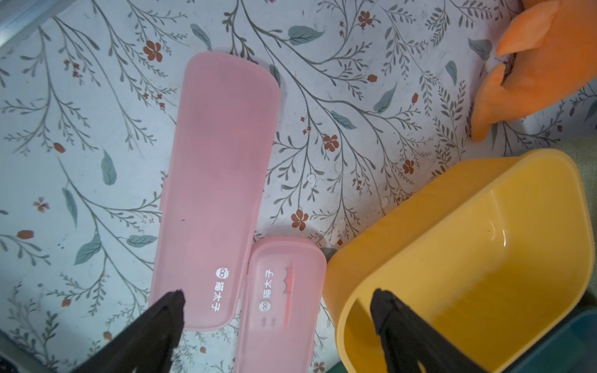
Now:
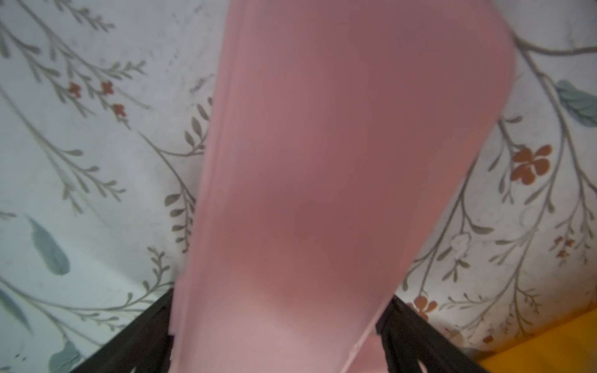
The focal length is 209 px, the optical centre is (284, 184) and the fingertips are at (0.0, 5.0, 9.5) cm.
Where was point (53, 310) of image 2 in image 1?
[96, 209]
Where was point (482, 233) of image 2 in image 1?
[320, 174]
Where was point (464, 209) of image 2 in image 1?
[309, 161]
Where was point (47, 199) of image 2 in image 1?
[117, 141]
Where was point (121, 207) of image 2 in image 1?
[152, 148]
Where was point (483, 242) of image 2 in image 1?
[322, 179]
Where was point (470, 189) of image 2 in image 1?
[309, 152]
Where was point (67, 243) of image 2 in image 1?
[118, 165]
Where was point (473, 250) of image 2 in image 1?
[318, 183]
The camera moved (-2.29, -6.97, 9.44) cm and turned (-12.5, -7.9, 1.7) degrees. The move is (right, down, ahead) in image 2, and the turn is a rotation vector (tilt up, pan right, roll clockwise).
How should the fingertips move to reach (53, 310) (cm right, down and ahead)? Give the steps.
Match in image 1: (96, 209)
Lens distortion: small
Corrected for the turn = (96, 209) rotated by (12.5, 7.9, -1.7) degrees = (143, 168)
Parallax in y = 168 - 310 = -142 px
Pixels from centre = 168 - 184 = -16 px
Depth = (focal length * move down - pixels from centre * move ahead) / parallax = (209 * (-6.97) - (-16) * 9.44) / (-142) = (-1456.73 - (-151.04)) / (-142) = -1305.69 / (-142) = 9.2 cm
Right of the camera ~ -10.2 cm
Down from the camera ~ 5.3 cm
From the fingertips = (right, down, depth) - fingertips = (-10.2, 5.3, 9.2) - (0.0, 5.0, 9.5) = (-10.2, 0.3, -0.3) cm
If I closed now, would that point be between the fingertips? no
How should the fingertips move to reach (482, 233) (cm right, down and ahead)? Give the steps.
Match in image 1: (320, 174)
Lens distortion: small
Corrected for the turn = (320, 174) rotated by (12.5, 7.9, -1.7) degrees = (352, 124)
Parallax in x = 352 - 482 = -130 px
Pixels from centre = 352 - 284 = 68 px
Depth = (focal length * move right - pixels from centre * move ahead) / parallax = (209 * (-2.29) - 68 * 9.44) / (-130) = (-478.61 - 641.92) / (-130) = -1120.53 / (-130) = 8.6 cm
Right of the camera = (x - centre x) * depth / focal length = (482 - 284) * 8.6 / 209 = 8.1 cm
Down from the camera = (y - centre y) * depth / focal length = (233 - 184) * 8.6 / 209 = 2.0 cm
From the fingertips = (right, down, depth) - fingertips = (8.1, 2.0, 8.6) - (0.0, 5.0, 9.5) = (8.1, -3.0, -0.9) cm
If I closed now, would that point be between the fingertips? no
